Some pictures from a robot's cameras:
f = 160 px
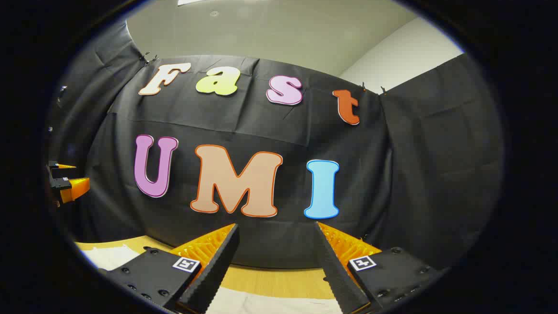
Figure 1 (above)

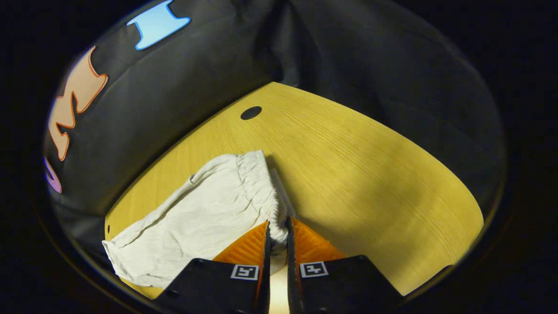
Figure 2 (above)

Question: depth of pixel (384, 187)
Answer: 0.143 m

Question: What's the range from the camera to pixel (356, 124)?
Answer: 0.220 m

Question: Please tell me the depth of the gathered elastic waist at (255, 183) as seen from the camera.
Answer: 0.182 m

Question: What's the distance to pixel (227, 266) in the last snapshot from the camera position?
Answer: 0.061 m

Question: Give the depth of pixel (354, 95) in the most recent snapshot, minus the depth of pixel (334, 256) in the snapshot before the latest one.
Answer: 0.458 m

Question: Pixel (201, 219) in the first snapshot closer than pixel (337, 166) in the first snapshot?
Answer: Yes

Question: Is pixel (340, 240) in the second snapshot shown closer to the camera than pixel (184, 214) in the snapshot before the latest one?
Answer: Yes

